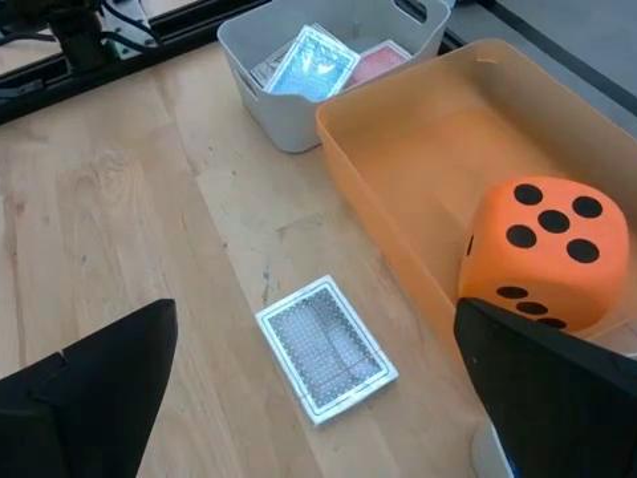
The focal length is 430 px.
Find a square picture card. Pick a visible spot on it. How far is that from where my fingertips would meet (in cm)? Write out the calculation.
Where the fingertips would meet: at (315, 314), depth ≈ 10.9 cm
Square picture card: at (327, 348), depth ≈ 30.3 cm
Forward = object depth − fingertip depth = 30.3 − 10.9 = 19.4 cm
Right of the fingertips ≈ 2.7 cm
Down from the fingertips ≈ 5.7 cm
Straight-line distance = √(forward² + right² + down²) = √(19.4² + 2.7² + 5.7²) = 20.4 cm
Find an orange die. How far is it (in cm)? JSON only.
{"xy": [544, 252], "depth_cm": 24.8}
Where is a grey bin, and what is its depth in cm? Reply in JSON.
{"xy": [311, 60], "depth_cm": 41.8}
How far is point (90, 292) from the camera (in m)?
0.377
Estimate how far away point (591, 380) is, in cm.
6.6
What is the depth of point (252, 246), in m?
0.378
